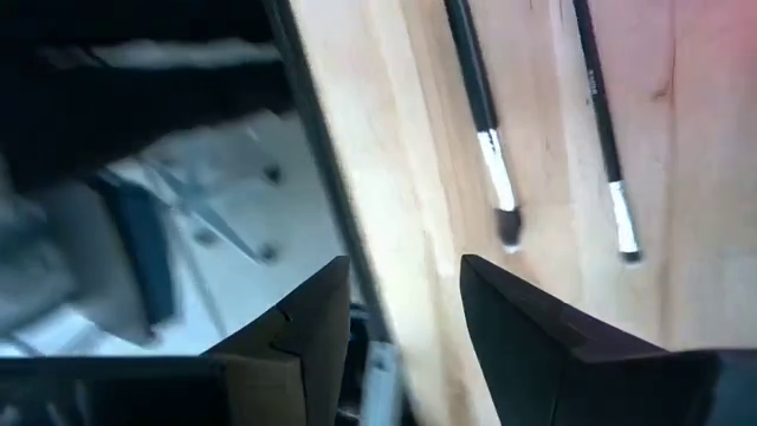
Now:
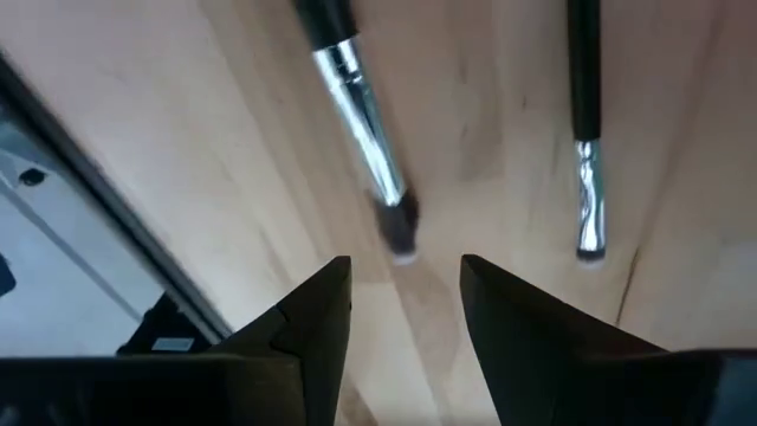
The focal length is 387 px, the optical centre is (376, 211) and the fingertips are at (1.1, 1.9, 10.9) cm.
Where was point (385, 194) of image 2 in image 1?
[503, 205]
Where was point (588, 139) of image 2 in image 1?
[615, 180]
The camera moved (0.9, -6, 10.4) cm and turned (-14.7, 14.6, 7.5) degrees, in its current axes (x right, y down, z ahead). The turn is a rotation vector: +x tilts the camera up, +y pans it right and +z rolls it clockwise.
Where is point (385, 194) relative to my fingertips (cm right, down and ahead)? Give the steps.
Same point in image 1: (503, 205)
Lens distortion: small
Without the rotation = (503, 205) rotated by (14.7, -14.6, -7.5) degrees = (395, 95)
Disparity in y = 95 - 194 = -99 px
Pixels from centre = 95 - 211 = -116 px
Depth = (focal length * move down - pixels from centre * move ahead) / disparity = (387 * (-6) - (-116) * 10.4) / (-99) = (-2322 - (-1206.4)) / (-99) = -1115.6 / (-99) = 11.3 cm
Right of the camera = (x - centre x) * depth / focal length = (385 - 376) * 11.3 / 387 = 0.3 cm
Down from the camera = (y - centre y) * depth / focal length = (194 - 211) * 11.3 / 387 = -0.5 cm
Offset = (right, down, depth) - fingertips = (0.3, -0.5, 11.3) - (1.1, 1.9, 10.9) = (-0.8, -2.4, 0.4) cm
Between the fingers? no
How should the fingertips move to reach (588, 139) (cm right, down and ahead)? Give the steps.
Same point in image 1: (615, 180)
Lens distortion: small
Without the rotation = (615, 180) rotated by (14.7, -14.6, -7.5) degrees = (493, 61)
Disparity in x = 493 - 588 = -95 px
Pixels from centre = 493 - 376 = 117 px
Depth = (focal length * move right - pixels from centre * move ahead) / disparity = (387 * 0.9 - 117 * 10.4) / (-95) = (348.3 - 1216.8) / (-95) = -868.5 / (-95) = 9.1 cm
Right of the camera = (x - centre x) * depth / focal length = (588 - 376) * 9.1 / 387 = 5.0 cm
Down from the camera = (y - centre y) * depth / focal length = (139 - 211) * 9.1 / 387 = -1.7 cm
Offset = (right, down, depth) - fingertips = (5.0, -1.7, 9.1) - (1.1, 1.9, 10.9) = (3.9, -3.6, -1.8) cm
Between the fingers? no
